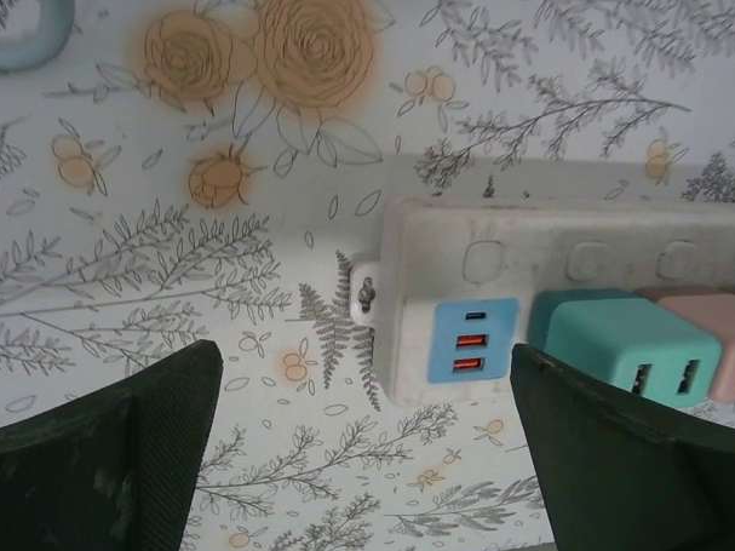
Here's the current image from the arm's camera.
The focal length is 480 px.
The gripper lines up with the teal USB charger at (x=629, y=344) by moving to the right.
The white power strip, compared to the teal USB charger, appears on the left side in the image.
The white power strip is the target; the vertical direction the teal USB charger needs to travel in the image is up.
